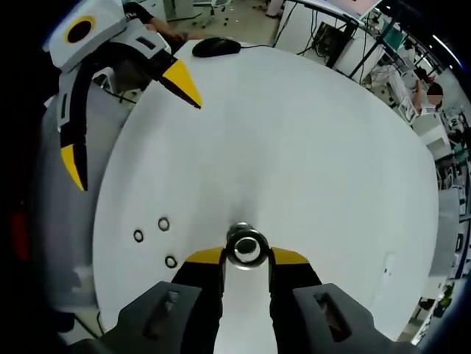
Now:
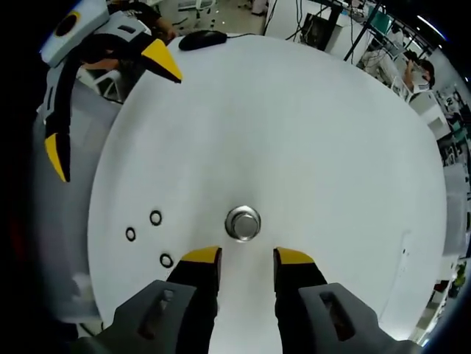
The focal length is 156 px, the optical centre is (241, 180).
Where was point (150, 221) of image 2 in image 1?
[158, 227]
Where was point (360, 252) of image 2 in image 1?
[343, 267]
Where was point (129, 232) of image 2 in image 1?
[137, 234]
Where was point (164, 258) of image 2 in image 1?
[169, 260]
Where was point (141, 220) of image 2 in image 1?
[150, 224]
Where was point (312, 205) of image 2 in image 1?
[303, 223]
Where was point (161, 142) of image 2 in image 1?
[171, 154]
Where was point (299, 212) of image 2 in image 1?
[291, 228]
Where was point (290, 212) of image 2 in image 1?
[283, 228]
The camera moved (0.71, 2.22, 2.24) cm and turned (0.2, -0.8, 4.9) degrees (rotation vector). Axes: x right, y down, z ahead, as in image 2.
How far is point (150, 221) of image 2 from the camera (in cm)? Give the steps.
In image 1: (158, 227)
Lens distortion: too large to triangulate
Depth by eye: about 16.2 cm
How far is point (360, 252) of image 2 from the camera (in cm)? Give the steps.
In image 1: (343, 267)
Lens distortion: too large to triangulate
Depth by eye: about 15.8 cm
